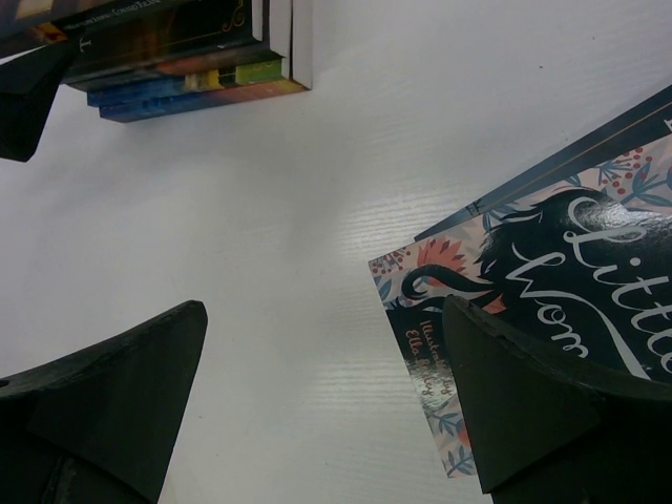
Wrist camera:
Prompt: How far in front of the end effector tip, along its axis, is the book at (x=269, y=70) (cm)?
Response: It's 19.1 cm.

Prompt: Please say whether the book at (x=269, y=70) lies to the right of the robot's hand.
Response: no

